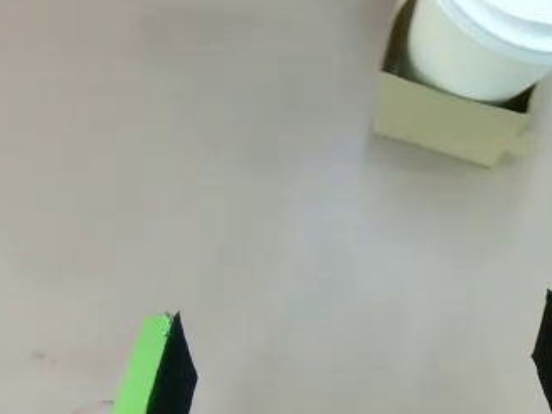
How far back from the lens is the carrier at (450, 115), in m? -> 0.326 m
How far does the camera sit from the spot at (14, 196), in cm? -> 41.3 cm
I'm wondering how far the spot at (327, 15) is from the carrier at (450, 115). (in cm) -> 13.5 cm
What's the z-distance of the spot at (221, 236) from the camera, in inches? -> 15.3 in
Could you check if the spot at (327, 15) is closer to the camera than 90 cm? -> Yes
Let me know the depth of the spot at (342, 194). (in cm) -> 38.4 cm
